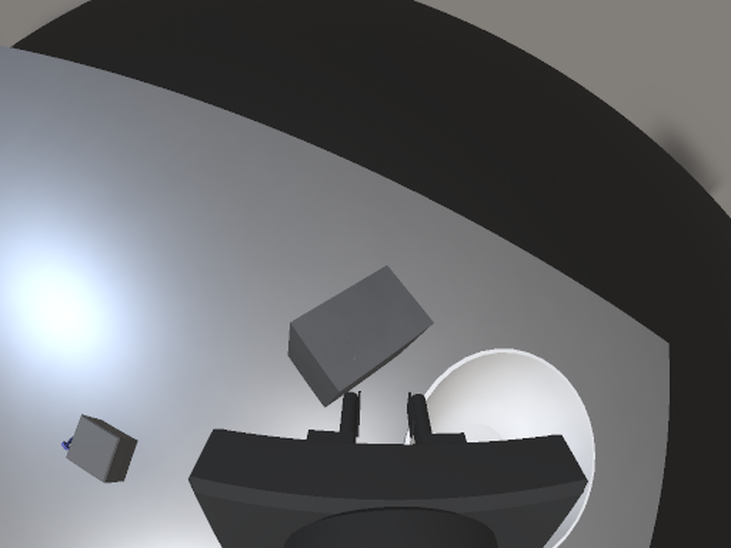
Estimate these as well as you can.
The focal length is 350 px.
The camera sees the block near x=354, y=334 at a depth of 20.5 cm.
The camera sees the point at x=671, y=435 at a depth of 131.4 cm.
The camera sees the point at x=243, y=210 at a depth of 31.5 cm.
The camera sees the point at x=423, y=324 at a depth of 21.8 cm.
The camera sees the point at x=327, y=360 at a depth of 19.4 cm.
